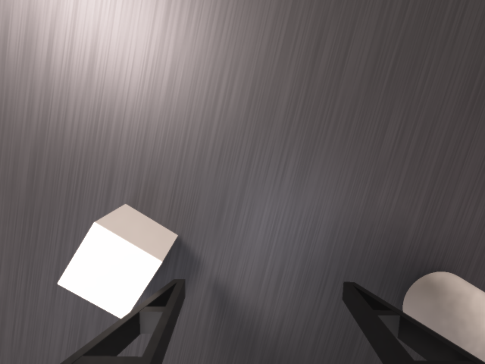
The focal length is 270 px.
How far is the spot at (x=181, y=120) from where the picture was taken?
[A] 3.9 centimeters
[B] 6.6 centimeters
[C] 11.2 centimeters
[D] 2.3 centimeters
[C] 11.2 centimeters
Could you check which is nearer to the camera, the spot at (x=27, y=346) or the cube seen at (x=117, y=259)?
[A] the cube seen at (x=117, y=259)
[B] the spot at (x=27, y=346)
[A] the cube seen at (x=117, y=259)
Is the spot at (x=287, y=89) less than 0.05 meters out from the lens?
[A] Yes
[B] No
[B] No
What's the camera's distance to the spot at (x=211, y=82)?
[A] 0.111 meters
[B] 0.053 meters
[A] 0.111 meters
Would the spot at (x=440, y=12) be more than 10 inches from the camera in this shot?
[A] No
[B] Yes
[A] No
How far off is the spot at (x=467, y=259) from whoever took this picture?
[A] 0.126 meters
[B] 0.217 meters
[A] 0.126 meters
